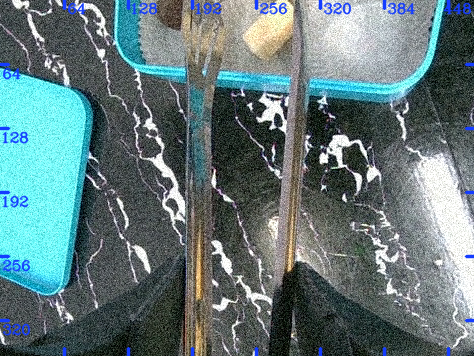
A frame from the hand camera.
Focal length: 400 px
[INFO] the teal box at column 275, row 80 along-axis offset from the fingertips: 12.1 centimeters
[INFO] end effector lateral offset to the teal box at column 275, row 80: 1.8 centimeters to the right
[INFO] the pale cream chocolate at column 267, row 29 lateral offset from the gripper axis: 1.4 centimeters to the right
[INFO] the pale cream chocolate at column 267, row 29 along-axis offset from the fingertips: 16.7 centimeters
